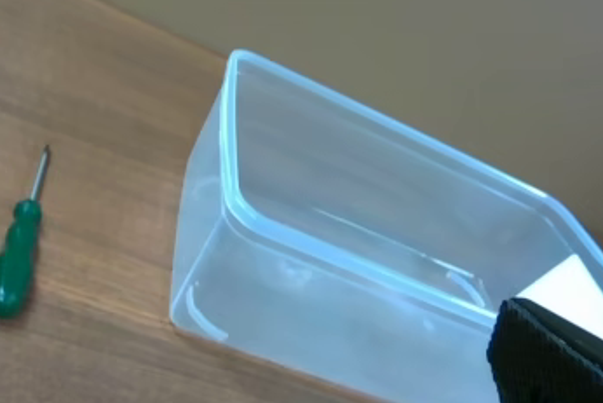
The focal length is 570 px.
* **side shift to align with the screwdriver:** left: 10.4 centimeters
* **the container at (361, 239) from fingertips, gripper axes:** right: 10.3 centimeters, down: 20.4 centimeters and forward: 29.0 centimeters
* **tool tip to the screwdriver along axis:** 14.2 centimeters
